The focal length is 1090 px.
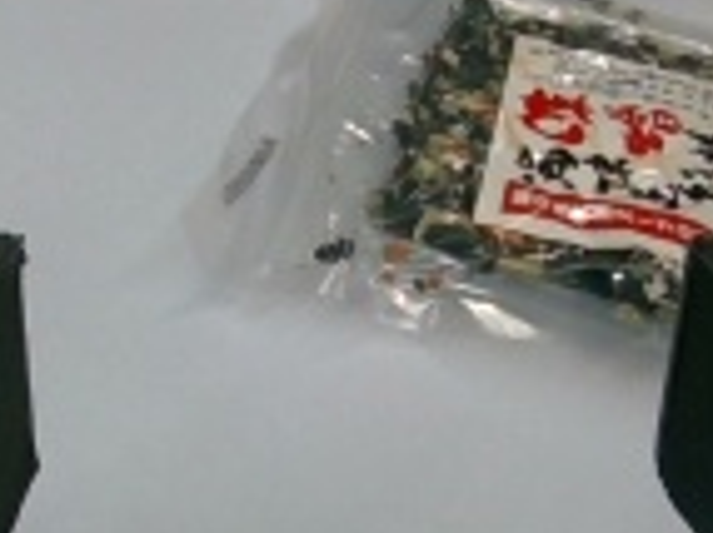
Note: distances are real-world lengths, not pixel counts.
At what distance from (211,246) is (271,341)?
0.038 meters

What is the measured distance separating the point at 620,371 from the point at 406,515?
77 millimetres

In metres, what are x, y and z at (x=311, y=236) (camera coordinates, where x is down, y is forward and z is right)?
(-0.007, 0.294, -0.013)

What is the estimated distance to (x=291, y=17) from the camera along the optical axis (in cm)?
38.8

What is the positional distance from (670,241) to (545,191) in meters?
0.037

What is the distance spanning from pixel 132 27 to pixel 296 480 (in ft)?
0.624

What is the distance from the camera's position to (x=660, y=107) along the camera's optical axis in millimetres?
351

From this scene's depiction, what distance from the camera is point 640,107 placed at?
350 millimetres

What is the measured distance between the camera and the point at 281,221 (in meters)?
0.302

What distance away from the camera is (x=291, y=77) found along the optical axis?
35.8cm

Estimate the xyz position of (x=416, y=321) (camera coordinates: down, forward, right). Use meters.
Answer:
(0.015, 0.285, 0.015)

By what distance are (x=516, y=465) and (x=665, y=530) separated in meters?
0.037

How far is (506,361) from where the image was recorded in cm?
28.4

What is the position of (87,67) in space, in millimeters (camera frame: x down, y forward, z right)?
(-64, 351, -87)

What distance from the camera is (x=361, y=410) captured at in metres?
0.265

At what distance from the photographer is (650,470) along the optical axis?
26.5cm

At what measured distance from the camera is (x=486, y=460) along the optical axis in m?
0.259
